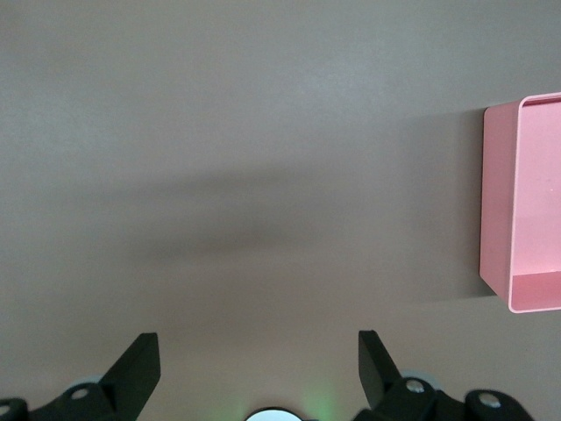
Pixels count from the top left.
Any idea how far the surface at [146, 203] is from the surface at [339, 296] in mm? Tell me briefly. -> That's roughly 381 mm.
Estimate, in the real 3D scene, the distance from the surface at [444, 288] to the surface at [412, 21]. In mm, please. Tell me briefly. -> 449 mm or so.
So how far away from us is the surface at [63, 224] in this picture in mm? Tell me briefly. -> That's 598 mm.
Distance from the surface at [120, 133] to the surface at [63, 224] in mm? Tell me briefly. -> That's roughly 198 mm.
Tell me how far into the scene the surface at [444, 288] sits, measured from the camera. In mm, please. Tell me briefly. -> Roughly 613 mm.
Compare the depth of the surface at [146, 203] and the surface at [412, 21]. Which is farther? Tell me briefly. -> The surface at [146, 203] is the more distant one.
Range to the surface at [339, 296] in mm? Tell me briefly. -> 622 mm.
